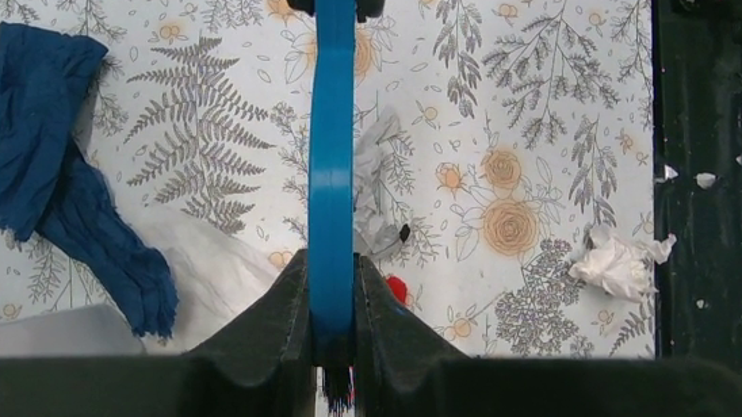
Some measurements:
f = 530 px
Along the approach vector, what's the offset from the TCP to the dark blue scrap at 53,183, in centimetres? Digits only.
13.7

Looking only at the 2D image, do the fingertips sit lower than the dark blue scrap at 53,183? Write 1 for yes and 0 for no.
1

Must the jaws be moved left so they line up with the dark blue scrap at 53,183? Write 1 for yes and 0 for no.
1

